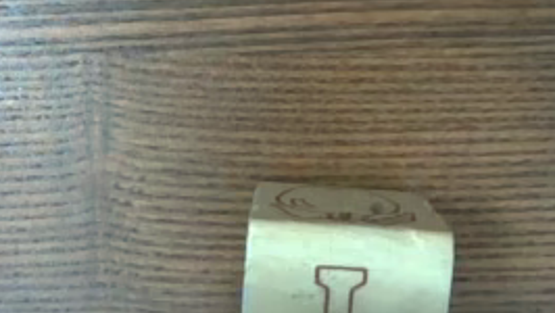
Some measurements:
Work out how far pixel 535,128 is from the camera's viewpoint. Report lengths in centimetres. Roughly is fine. Approx. 13 centimetres
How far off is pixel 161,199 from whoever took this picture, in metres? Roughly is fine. Approx. 0.13 metres
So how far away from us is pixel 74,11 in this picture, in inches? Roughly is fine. Approx. 5 inches
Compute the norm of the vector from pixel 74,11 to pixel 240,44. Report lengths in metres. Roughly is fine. Approx. 0.03 metres
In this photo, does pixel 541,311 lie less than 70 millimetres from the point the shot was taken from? No
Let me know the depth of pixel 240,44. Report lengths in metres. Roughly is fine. Approx. 0.13 metres
